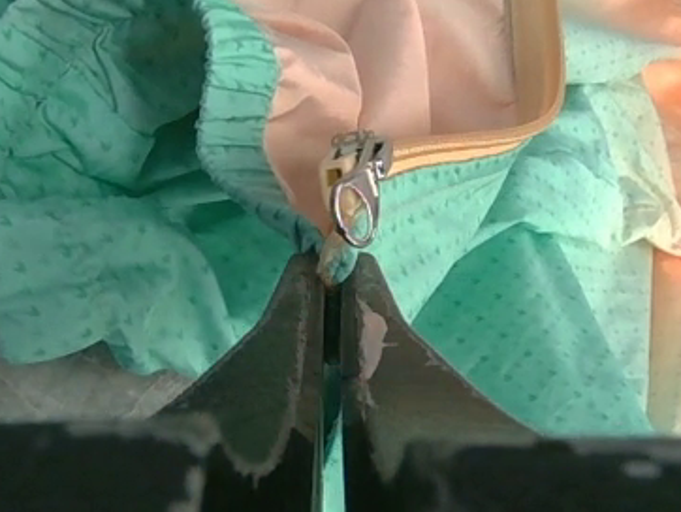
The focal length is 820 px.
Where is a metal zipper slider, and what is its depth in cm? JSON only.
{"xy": [358, 164], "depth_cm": 13.3}
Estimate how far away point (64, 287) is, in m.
0.17
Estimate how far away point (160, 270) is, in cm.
18.0
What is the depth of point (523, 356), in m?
0.25
